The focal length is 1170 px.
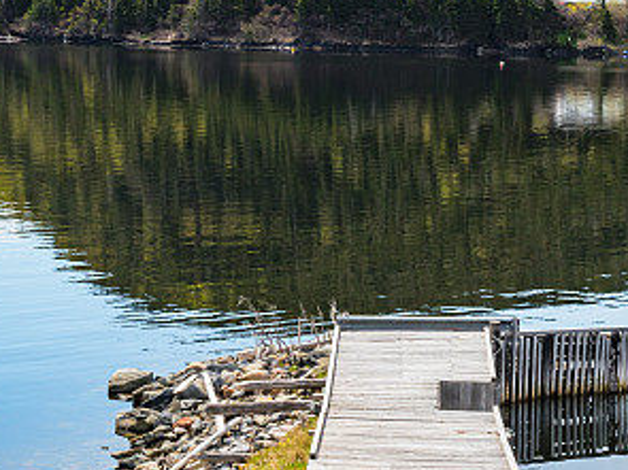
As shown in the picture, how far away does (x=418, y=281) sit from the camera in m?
52.2

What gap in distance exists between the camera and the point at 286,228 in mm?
63782

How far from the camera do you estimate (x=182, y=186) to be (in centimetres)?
7743

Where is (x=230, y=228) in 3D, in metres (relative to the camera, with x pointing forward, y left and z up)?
(63.90, 4.49, 0.37)

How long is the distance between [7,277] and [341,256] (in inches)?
620

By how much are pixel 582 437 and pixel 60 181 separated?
52175 millimetres

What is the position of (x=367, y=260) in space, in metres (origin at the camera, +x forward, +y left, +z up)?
(56.45, -2.58, -1.21)

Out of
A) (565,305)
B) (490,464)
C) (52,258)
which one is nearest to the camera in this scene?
(490,464)

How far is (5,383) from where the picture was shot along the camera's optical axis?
40.7m

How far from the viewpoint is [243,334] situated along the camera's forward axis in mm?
44831

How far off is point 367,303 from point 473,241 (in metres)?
13.5

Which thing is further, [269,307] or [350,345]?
[269,307]

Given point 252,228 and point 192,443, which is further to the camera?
point 252,228

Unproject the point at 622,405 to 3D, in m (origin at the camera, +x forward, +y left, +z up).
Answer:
(36.32, -9.55, -5.25)

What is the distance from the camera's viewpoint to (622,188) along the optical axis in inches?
3055

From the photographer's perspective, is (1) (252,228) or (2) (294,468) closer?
(2) (294,468)

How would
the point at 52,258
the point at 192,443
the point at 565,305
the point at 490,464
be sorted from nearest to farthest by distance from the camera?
the point at 490,464 < the point at 192,443 < the point at 565,305 < the point at 52,258

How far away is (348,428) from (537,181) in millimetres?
53043

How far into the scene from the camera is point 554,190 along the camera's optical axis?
76053mm

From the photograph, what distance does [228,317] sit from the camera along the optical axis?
47425 mm

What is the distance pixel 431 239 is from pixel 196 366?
77.6ft

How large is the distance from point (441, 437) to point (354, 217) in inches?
1531

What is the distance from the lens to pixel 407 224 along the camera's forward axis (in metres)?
64.9
